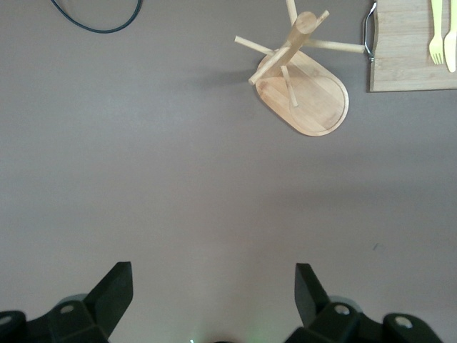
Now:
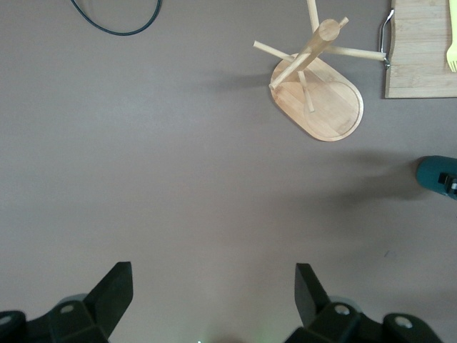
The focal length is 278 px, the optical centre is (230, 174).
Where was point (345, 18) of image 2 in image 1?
[326, 12]
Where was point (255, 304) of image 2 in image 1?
[247, 301]
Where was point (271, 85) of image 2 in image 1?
[251, 80]
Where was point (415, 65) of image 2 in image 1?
[399, 58]
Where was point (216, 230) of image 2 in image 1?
[204, 228]
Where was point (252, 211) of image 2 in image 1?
[240, 208]
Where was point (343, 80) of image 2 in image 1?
[327, 74]
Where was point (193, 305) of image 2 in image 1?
[184, 304]
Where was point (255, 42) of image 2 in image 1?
[237, 37]
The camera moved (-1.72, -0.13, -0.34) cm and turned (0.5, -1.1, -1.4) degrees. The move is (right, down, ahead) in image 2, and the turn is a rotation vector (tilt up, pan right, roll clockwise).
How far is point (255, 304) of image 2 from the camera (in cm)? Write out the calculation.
In image 1: (247, 301)
Lens distortion: small
With the camera's turn undone = (247, 301) rotated by (-0.5, 1.1, 1.4) degrees = (249, 305)
Parallax in x = 249 - 255 = -6 px, too small to triangulate
Estimated depth ~ 69.2 cm
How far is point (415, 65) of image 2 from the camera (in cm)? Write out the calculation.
In image 1: (399, 58)
Lens distortion: small
With the camera's turn undone = (399, 58) rotated by (-0.5, 1.1, 1.4) degrees = (409, 64)
Parallax in x = 409 - 415 = -6 px, too small to triangulate
Estimated depth ~ 57.0 cm
